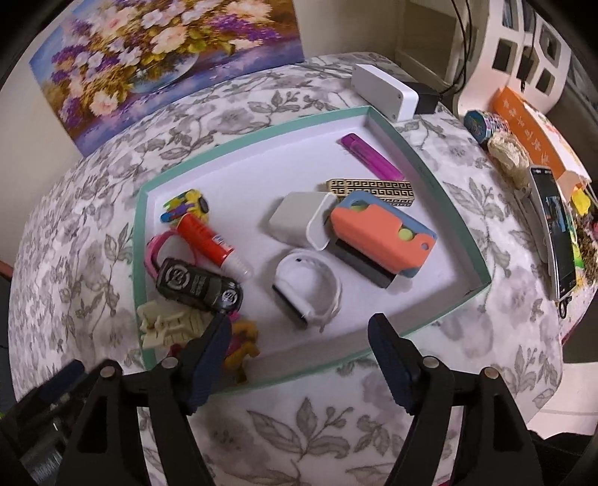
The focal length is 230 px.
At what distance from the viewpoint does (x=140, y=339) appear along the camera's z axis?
6.00 inches

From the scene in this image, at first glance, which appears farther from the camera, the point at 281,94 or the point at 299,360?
the point at 281,94

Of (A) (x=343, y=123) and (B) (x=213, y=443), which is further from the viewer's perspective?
(A) (x=343, y=123)

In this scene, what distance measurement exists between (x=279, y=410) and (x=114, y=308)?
213mm

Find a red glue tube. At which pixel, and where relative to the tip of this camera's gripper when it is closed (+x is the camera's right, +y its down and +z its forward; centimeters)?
[209, 239], offset (-7.1, -5.0, 4.3)

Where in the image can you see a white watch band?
(310, 291)

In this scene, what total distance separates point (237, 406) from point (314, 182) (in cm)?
21.6

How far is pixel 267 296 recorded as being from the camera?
183mm

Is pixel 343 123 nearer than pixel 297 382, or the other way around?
pixel 297 382

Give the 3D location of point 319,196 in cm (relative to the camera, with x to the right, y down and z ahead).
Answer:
(1.6, -4.4, 16.4)

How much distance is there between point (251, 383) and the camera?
0.521 ft

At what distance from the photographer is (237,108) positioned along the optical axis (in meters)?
0.291

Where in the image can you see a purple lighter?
[370, 157]

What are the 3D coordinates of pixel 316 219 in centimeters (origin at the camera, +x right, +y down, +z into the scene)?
(1.3, -2.6, 15.7)

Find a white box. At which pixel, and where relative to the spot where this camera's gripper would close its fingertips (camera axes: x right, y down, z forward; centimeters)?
[385, 89], offset (11.1, -25.2, 9.4)

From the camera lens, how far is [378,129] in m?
0.226

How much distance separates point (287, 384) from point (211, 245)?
0.124 metres

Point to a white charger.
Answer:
[299, 220]

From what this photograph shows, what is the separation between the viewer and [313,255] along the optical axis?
0.176 m

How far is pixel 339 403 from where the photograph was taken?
148mm

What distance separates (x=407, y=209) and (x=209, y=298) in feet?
0.622

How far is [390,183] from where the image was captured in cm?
19.1

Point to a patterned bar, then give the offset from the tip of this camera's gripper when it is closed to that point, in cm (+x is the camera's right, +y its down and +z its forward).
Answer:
(373, 187), offset (6.7, -9.9, 6.1)
